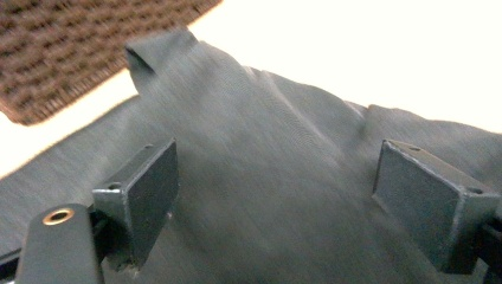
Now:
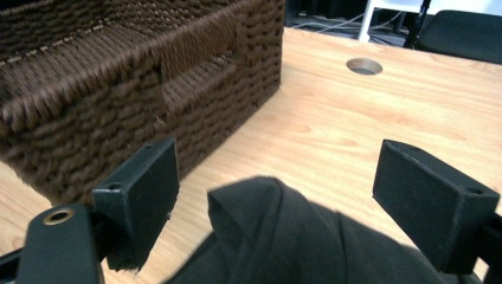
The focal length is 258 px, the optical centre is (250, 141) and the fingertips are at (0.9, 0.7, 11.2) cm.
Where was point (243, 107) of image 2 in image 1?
[180, 7]
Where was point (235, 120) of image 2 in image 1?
[171, 20]
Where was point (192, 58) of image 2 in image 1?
out of view
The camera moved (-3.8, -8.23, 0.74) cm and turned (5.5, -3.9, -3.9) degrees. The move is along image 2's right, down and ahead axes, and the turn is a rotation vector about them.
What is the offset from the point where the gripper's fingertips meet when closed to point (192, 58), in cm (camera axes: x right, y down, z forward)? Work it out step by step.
In image 1: out of view, so can't triangulate
Estimated depth ~ 18.0 cm
Right of the camera = (x - centre x) * depth / focal length = (192 - 250) * 18.0 / 258 = -4.0 cm
Down from the camera = (y - centre y) * depth / focal length = (58 - 141) * 18.0 / 258 = -5.8 cm
From the fingertips = (right, down, depth) - fingertips = (-4.0, -5.8, 18.0) - (0.9, 0.7, 11.2) = (-4.9, -6.5, 6.8) cm
Is that point where the fingertips would close? no
